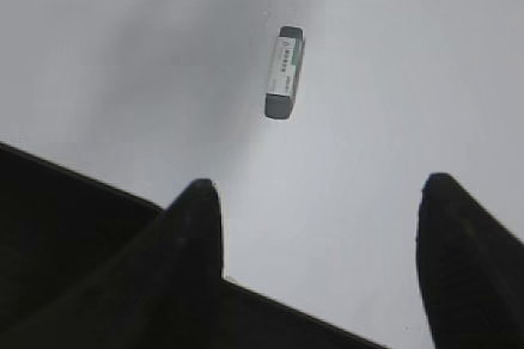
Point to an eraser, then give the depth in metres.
[287, 73], 0.358 m

